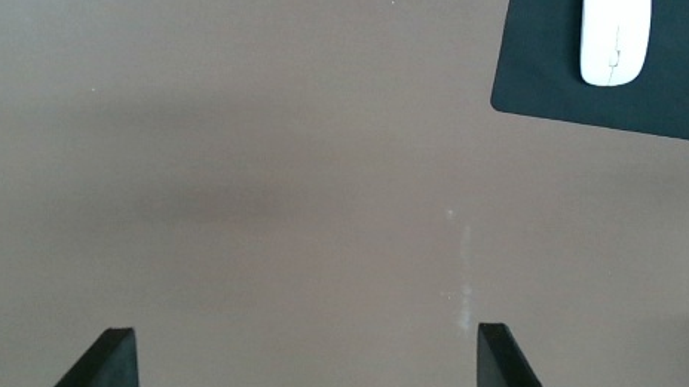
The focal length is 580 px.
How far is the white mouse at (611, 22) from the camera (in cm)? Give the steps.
Actual span ≈ 5.9 cm
Edge pixels: (582, 21), (650, 24)
Span in the image = √((650 - 582)² + (24 - 21)²) = 68 px
Distance from the camera = focal length · actual span / span in the image = 580 · 5.9 / 68 = 50.3 cm
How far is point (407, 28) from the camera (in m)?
0.541
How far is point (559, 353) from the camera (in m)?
0.602
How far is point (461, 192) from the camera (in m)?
0.571
